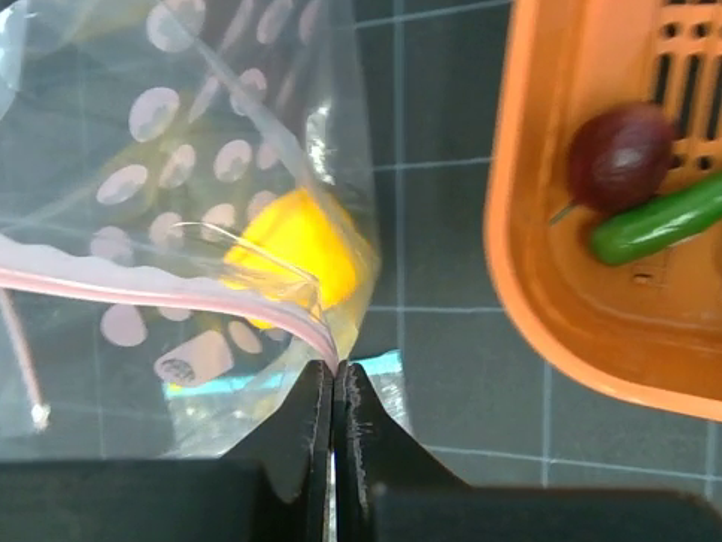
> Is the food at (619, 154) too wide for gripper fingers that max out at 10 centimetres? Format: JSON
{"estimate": false}
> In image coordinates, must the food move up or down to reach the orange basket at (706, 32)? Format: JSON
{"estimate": "up"}
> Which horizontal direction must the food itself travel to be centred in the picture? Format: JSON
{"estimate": "left"}
